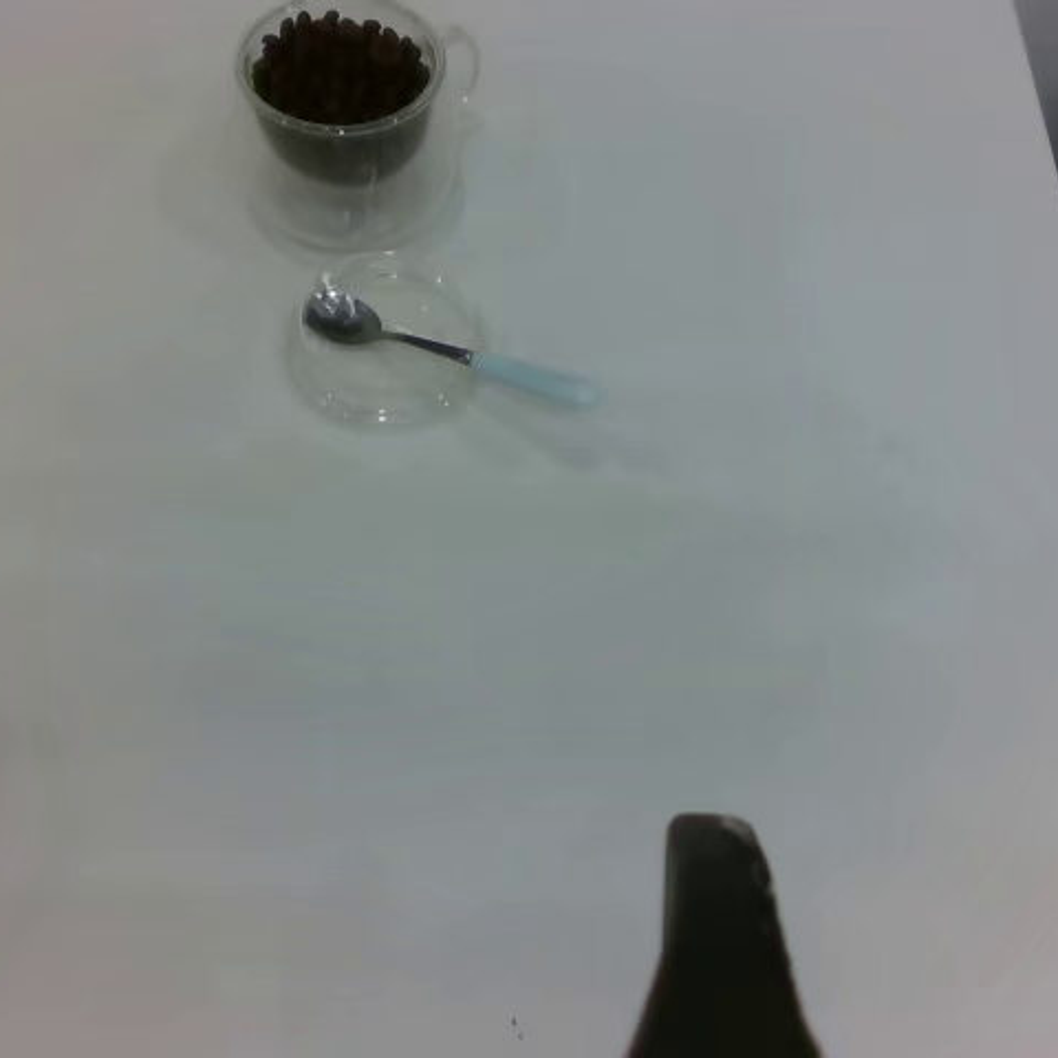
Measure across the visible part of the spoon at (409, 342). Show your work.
Real size ≈ 12.9 cm
Edge pixels: (308, 305), (587, 407)
Size in the image = √((587 − 308)² + (407 − 305)²) = 297 px
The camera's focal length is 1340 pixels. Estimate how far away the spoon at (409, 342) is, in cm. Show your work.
Depth = focal length × real size / size in the image = 1340 × 12.9 / 297 = 58.2 cm
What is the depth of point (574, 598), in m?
0.519
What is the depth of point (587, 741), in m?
0.489
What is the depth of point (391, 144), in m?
0.565
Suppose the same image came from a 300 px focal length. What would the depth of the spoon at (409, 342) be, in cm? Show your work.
Depth = focal length × real size / size in the image = 300 × 12.9 / 297 = 13.0 cm
